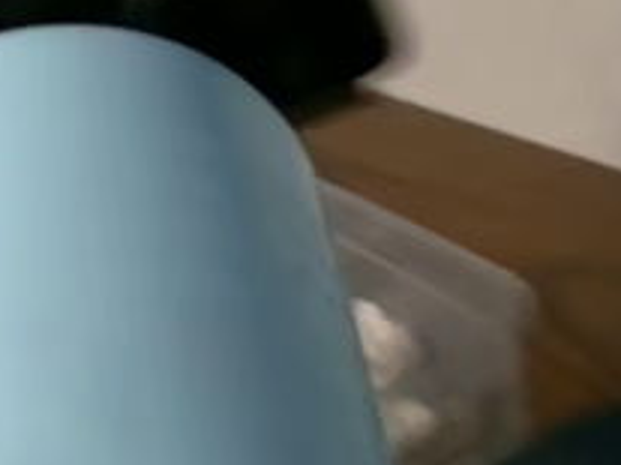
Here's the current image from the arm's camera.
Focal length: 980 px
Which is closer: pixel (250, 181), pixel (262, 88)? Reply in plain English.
It looks like pixel (250, 181) is nearer.
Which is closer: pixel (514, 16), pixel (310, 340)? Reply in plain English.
It looks like pixel (310, 340) is nearer.
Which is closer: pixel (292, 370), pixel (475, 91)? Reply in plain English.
It looks like pixel (292, 370) is nearer.
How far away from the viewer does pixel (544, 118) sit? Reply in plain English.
Depth: 70.3 cm.
